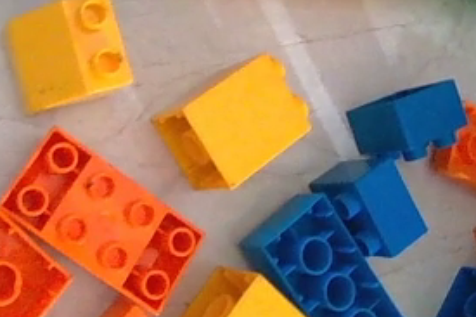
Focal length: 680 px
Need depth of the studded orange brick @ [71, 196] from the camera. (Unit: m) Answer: 0.216
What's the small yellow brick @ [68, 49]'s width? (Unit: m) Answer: 0.037
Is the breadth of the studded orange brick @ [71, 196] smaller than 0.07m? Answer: yes
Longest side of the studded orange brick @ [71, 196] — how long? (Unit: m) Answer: 0.062
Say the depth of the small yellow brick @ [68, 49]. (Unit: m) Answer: 0.215
